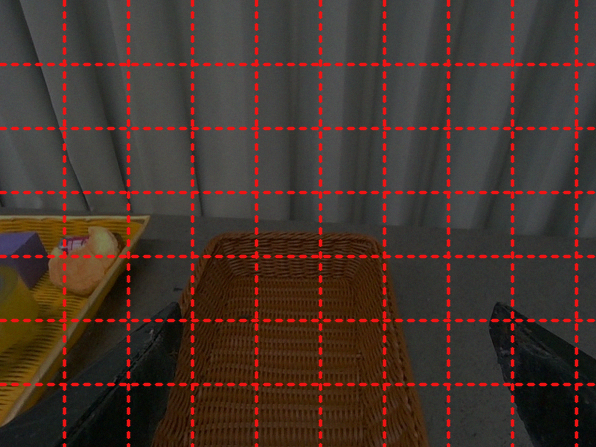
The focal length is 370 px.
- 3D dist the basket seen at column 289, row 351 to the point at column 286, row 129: 376 mm.
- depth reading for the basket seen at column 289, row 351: 423 mm.
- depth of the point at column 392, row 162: 660 mm.
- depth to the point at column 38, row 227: 598 mm.
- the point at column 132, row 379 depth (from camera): 79 mm.
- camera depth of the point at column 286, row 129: 641 mm.
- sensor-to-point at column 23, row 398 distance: 319 mm.
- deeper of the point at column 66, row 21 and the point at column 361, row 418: The point at column 66, row 21.
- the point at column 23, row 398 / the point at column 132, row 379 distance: 336 mm.
